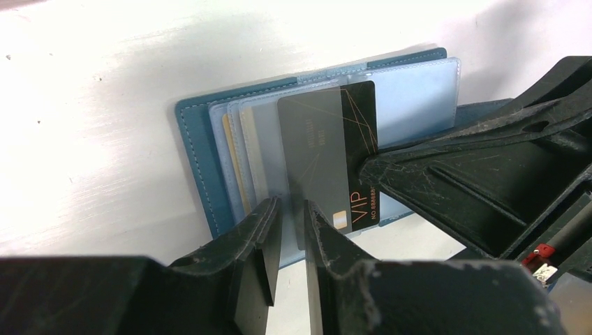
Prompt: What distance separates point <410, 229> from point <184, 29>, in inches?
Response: 7.6 inches

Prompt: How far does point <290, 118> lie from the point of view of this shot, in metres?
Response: 0.144 metres

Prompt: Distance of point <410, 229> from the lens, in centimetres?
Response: 22.4 centimetres

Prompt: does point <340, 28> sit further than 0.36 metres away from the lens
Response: No

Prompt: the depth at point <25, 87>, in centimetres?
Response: 10.5 centimetres

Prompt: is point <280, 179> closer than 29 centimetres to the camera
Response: Yes

